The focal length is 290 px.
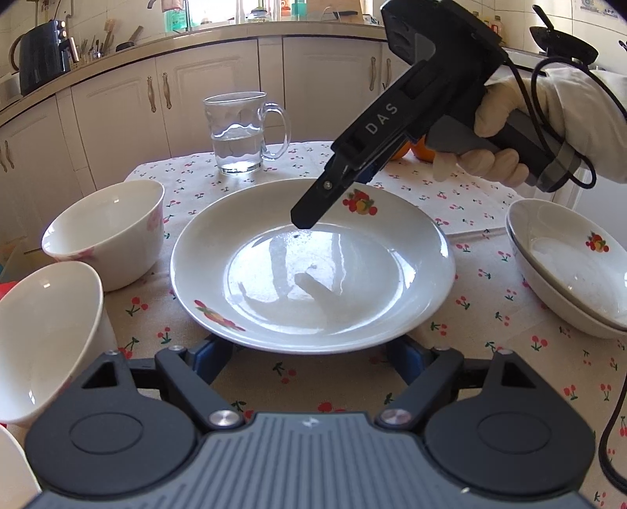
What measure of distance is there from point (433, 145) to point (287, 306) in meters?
0.140

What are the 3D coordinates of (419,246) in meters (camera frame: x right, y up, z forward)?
(0.072, 0.011, 0.185)

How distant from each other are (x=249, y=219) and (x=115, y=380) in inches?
5.94

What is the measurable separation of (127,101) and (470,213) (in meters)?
1.113

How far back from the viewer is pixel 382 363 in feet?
0.486

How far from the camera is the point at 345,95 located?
977 mm

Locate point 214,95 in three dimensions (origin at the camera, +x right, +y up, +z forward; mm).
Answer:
(-343, 595, 873)

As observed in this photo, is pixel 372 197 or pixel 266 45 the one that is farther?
pixel 266 45

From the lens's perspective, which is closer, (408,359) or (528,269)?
(408,359)

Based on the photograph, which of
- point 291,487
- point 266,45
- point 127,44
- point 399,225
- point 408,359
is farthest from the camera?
point 127,44

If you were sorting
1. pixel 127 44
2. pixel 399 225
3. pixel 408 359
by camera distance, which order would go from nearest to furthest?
pixel 408 359
pixel 399 225
pixel 127 44

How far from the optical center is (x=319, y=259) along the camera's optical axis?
19.3 centimetres

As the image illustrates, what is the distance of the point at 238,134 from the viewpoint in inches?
12.22

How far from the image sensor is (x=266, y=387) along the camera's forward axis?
0.139m

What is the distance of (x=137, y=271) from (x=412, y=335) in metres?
0.185

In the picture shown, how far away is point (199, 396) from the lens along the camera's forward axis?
0.219 feet

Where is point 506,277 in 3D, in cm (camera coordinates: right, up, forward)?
(16.1, -1.1, 20.0)

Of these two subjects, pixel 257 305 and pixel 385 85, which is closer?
pixel 257 305

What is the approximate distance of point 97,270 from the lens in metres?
0.153

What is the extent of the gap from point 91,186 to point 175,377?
1273 mm

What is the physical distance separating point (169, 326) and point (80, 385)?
10.6 centimetres

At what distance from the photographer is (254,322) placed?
152mm

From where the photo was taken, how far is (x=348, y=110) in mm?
1021
